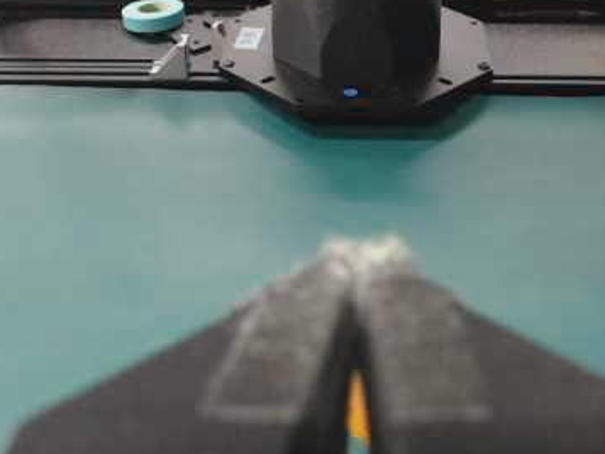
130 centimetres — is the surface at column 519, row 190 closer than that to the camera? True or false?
true

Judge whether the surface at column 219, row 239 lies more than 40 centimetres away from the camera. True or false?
true

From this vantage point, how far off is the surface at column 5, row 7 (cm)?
The surface at column 5, row 7 lies at roughly 95.4 centimetres from the camera.

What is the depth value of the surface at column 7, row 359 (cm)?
Looking through the camera, the surface at column 7, row 359 is about 56.0 centimetres away.

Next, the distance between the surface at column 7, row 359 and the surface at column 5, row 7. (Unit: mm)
The surface at column 5, row 7 lies at a distance from the surface at column 7, row 359 of about 480 millimetres.

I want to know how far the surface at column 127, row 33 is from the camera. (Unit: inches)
From where the picture was taken, the surface at column 127, row 33 is about 36.1 inches away.

